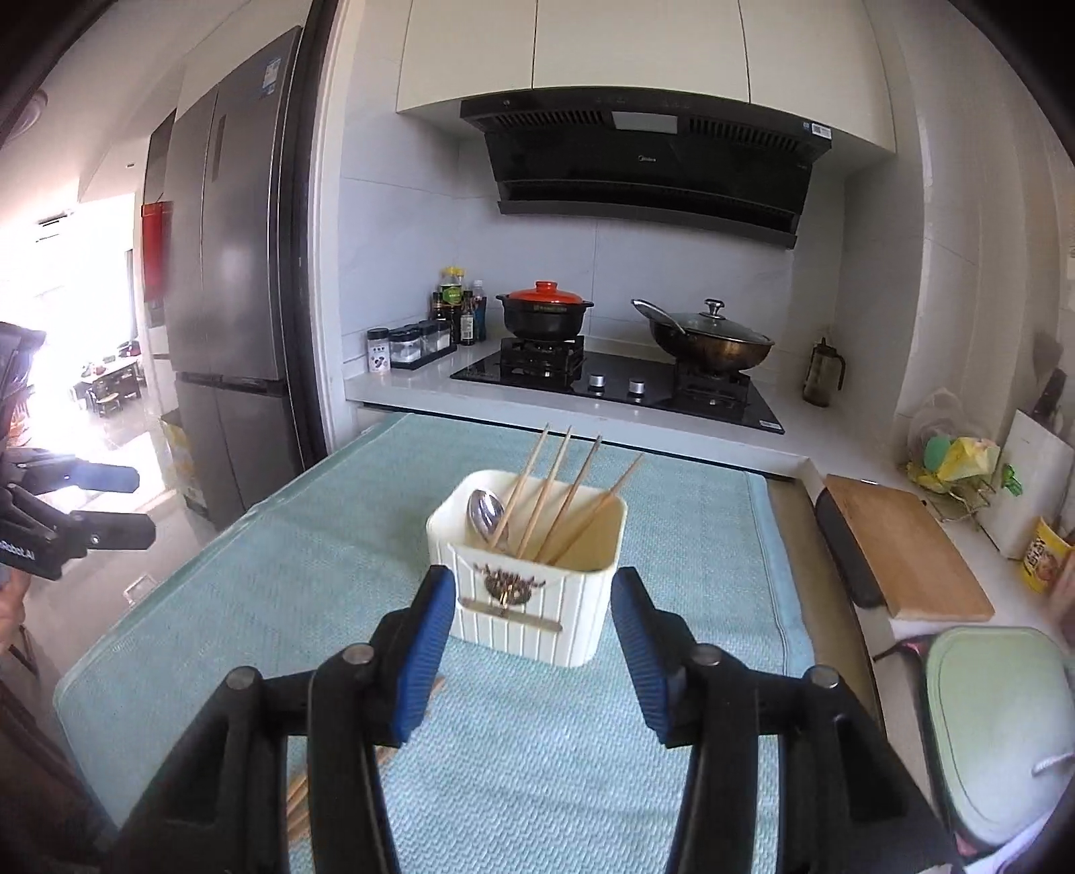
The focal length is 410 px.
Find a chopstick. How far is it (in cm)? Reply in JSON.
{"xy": [588, 462], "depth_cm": 68.1}
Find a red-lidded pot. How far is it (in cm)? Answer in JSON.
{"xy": [543, 310], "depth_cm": 94.9}
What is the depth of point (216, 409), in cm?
110.3
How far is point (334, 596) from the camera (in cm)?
41.7
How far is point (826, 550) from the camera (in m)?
0.510
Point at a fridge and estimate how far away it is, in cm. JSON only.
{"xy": [218, 377], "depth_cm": 103.3}
